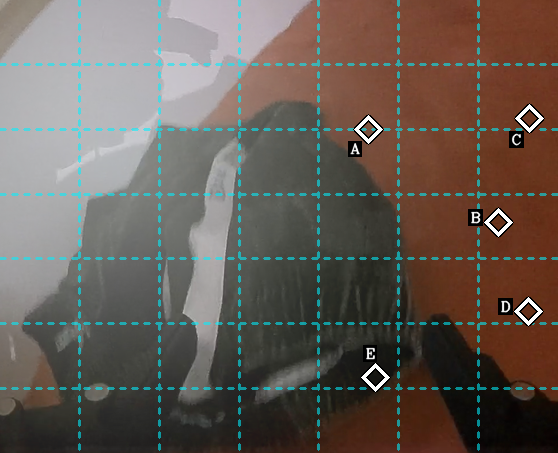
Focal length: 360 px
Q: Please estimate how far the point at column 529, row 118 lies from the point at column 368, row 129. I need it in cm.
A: 13.7 centimetres
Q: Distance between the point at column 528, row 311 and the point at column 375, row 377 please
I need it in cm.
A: 8.8 centimetres
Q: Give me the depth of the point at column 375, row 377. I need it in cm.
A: 16.8 centimetres
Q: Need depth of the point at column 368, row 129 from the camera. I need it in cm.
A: 29.2 centimetres
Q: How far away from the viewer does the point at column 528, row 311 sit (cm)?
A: 14.6 centimetres
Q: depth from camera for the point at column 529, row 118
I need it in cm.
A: 19.8 centimetres
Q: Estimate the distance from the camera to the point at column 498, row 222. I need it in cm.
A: 18.1 centimetres
